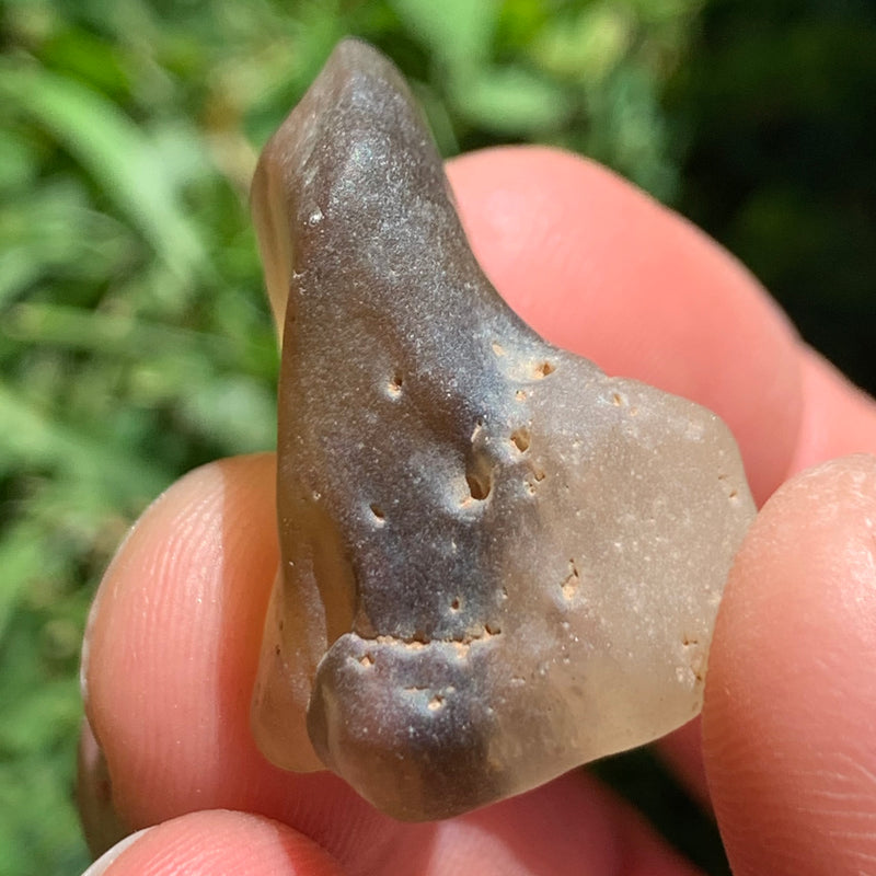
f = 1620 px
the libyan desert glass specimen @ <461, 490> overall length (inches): 1.3
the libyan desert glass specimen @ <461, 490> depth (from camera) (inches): 2.8
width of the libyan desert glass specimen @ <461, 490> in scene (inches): 0.8
